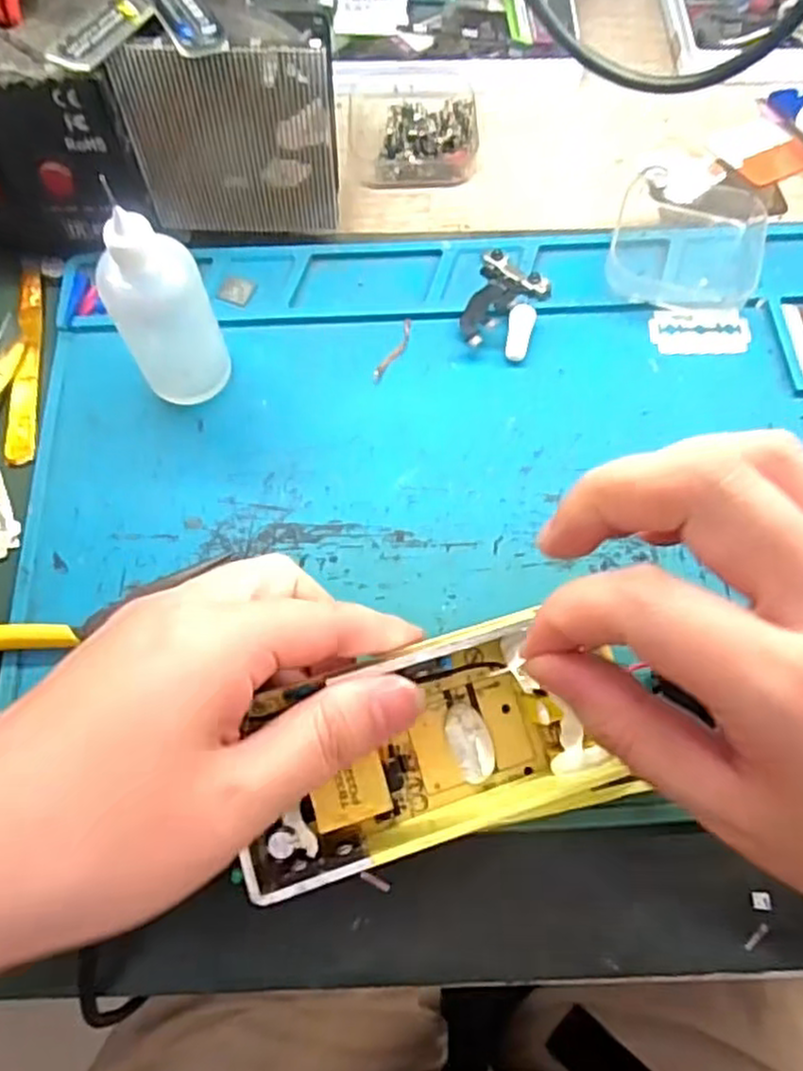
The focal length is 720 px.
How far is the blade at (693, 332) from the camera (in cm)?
31.2
